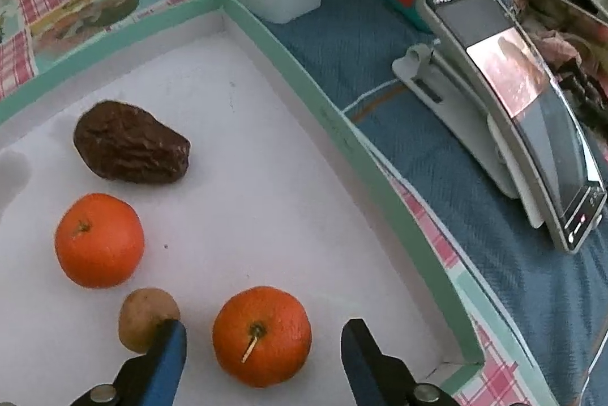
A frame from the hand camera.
[request] How much is the width of the orange at (261, 330)? Roughly is fine.
[reply] Approx. 3 centimeters.
